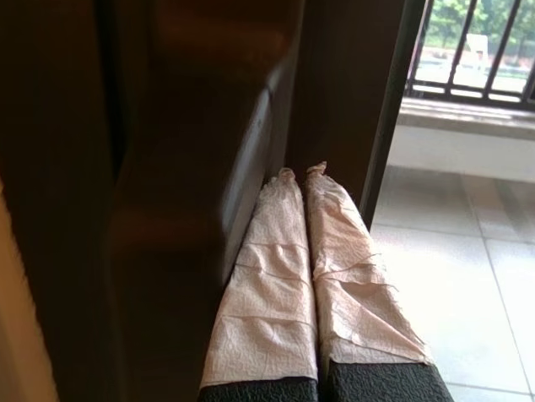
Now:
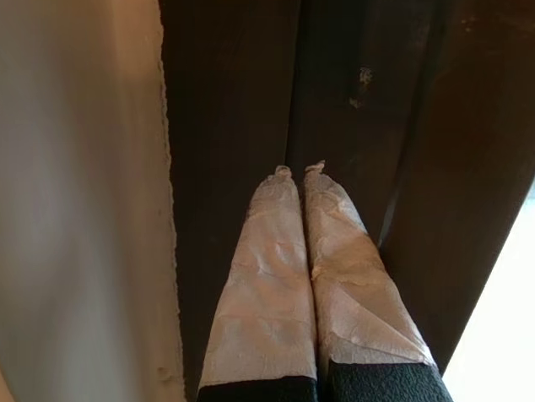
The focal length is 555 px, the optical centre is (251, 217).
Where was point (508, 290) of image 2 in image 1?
[459, 322]
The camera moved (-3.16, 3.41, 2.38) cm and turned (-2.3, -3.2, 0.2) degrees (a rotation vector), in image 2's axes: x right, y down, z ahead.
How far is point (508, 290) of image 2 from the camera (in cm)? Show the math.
In image 1: (459, 322)
Lens distortion: small
Without the rotation = (459, 322) rotated by (2.3, 3.2, -0.2) degrees = (494, 300)
Shift in x = 494 - 508 = -14 px
Pixels from centre = 494 - 251 = 243 px
Depth = (focal length * move right - pixels from centre * move ahead) / shift = (555 * (-3.16) - 243 * 2.38) / (-14) = (-1753.8 - 578.34) / (-14) = -2332.14 / (-14) = 166.6 cm
